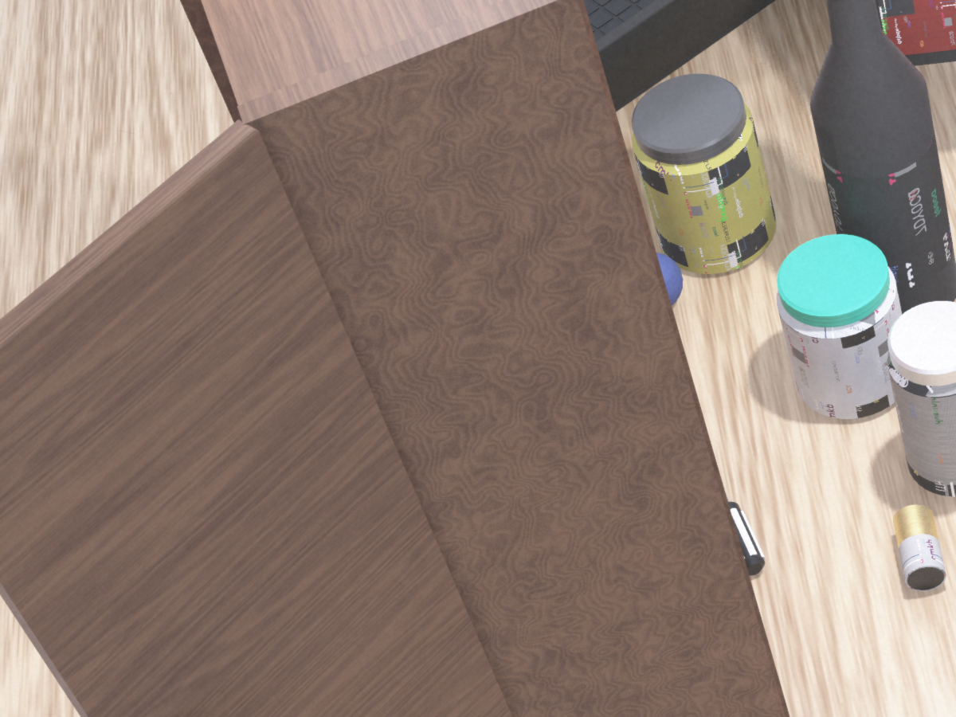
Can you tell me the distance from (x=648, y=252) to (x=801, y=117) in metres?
0.713

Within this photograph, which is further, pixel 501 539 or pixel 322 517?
pixel 501 539

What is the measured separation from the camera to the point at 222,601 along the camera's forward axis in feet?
3.960

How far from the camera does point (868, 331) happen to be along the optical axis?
5.339ft

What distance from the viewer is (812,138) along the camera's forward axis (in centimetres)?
188.0

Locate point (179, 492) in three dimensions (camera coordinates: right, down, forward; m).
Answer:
(-0.137, 0.062, 1.154)

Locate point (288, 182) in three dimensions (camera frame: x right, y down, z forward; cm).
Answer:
(-8.5, -7.9, 112.4)

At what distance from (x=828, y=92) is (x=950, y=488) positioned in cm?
26.7

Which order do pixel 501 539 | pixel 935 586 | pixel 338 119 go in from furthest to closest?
1. pixel 935 586
2. pixel 501 539
3. pixel 338 119

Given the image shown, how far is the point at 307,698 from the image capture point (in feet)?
4.219

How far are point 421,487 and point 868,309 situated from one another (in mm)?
448

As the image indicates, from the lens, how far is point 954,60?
1682 millimetres

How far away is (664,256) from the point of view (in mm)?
1786

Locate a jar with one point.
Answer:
[839, 324]

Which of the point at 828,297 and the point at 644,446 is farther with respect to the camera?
the point at 828,297

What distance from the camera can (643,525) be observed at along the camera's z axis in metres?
1.354

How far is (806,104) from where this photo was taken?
1906 mm

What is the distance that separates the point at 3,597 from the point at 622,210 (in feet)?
1.115
